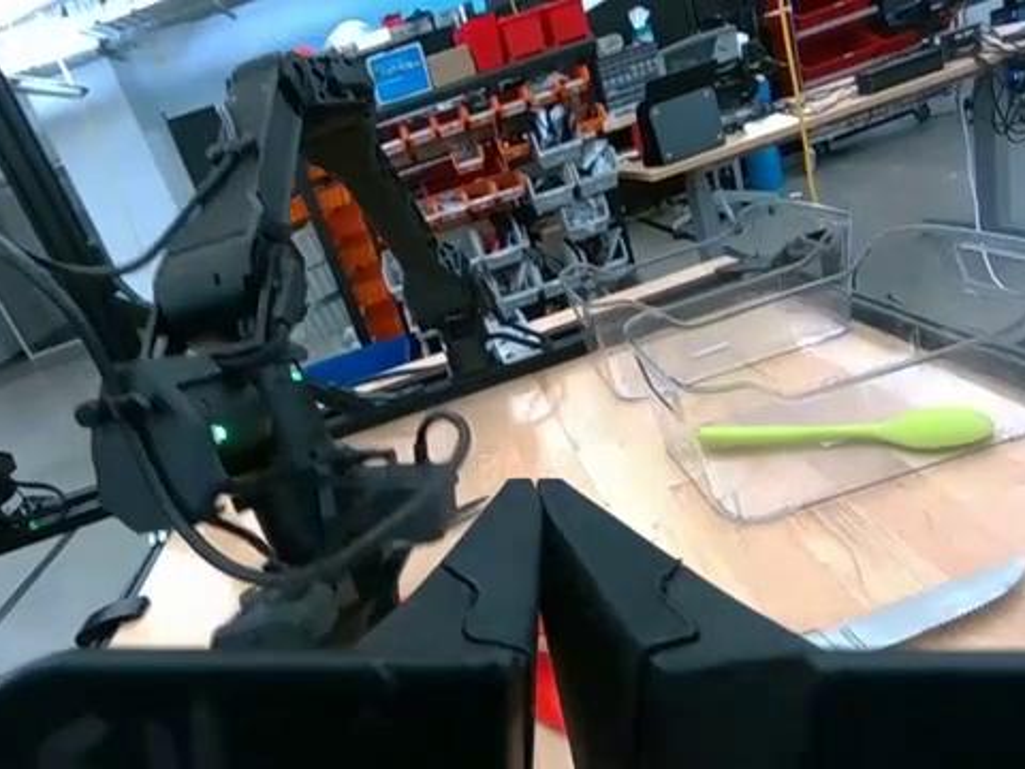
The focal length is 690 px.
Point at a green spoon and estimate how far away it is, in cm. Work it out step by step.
Location: (923, 428)
Endpoints: (701, 442), (994, 425)
Apparent size = √((994 - 701)² + (442 - 425)²) = 293 px
Physical size ≈ 18.6 cm
Distance from the camera = focal length · physical size / apparent size = 690 · 18.6 / 293 = 43.8 cm
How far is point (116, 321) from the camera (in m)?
0.738
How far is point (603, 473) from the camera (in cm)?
55.8
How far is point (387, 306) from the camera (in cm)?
288.3
